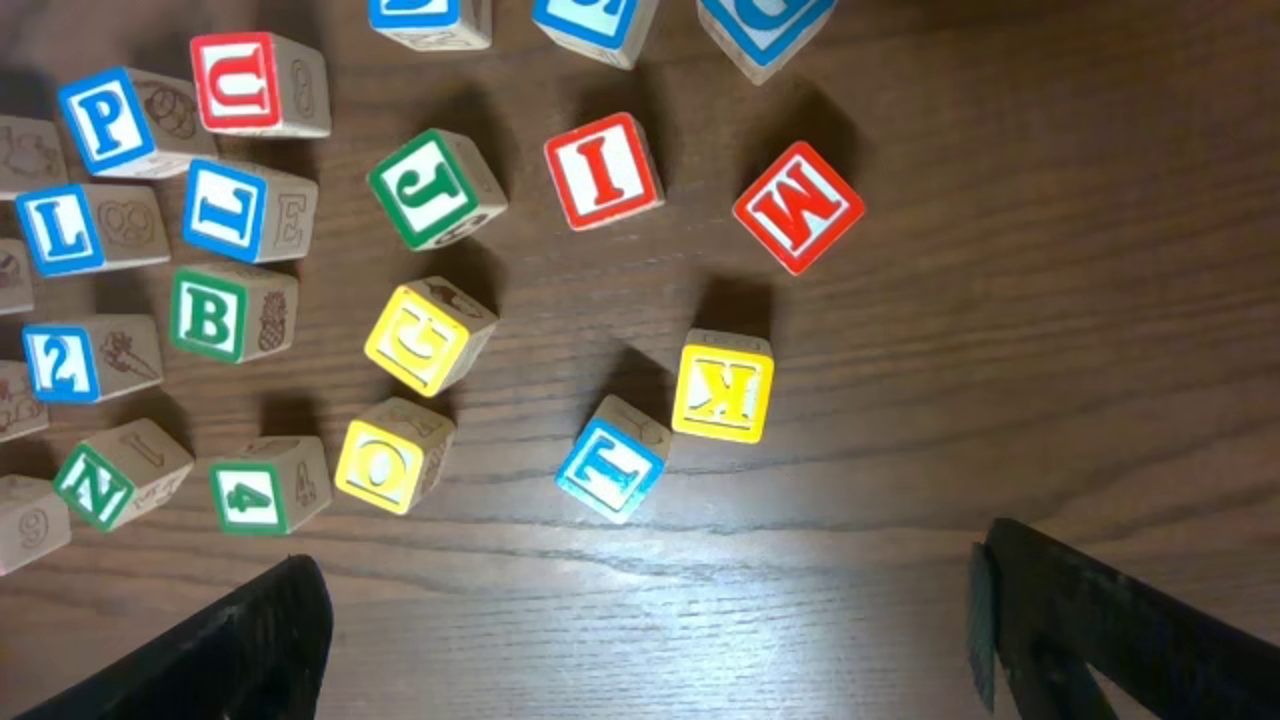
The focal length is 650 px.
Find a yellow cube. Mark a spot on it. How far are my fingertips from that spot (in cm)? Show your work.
Where the fingertips would meet: at (632, 595), depth ≈ 9.5 cm
Yellow cube: at (433, 329), depth ≈ 22.4 cm
Forward = object depth - fingertip depth = 22.4 - 9.5 = 12.9 cm
Right of the fingertips ≈ -6.9 cm
Down from the fingertips ≈ -4.4 cm
Distance = √(forward² + right² + down²) = √(12.9² + (-6.9)² + (-4.4)²) = 15.3 cm
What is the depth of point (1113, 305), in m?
0.219
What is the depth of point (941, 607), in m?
0.251
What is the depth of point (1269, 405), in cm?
21.9
